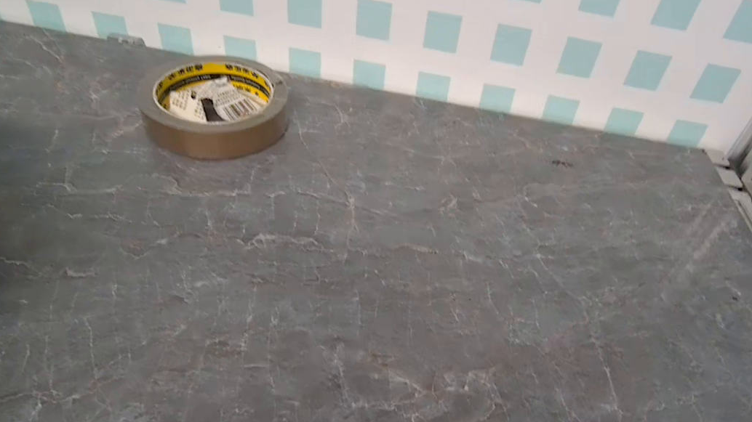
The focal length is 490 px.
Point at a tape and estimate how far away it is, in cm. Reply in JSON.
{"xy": [222, 139], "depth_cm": 31.6}
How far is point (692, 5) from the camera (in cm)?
38.3
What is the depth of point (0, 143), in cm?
30.8
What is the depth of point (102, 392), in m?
0.209
